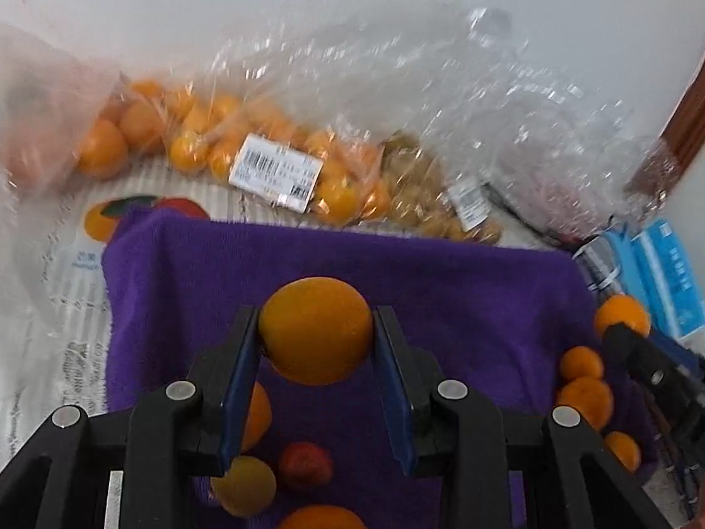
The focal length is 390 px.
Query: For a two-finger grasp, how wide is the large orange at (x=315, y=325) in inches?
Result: 1.3 in.
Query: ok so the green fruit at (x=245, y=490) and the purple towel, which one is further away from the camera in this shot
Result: The purple towel.
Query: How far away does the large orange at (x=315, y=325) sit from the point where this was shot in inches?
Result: 4.1 in.
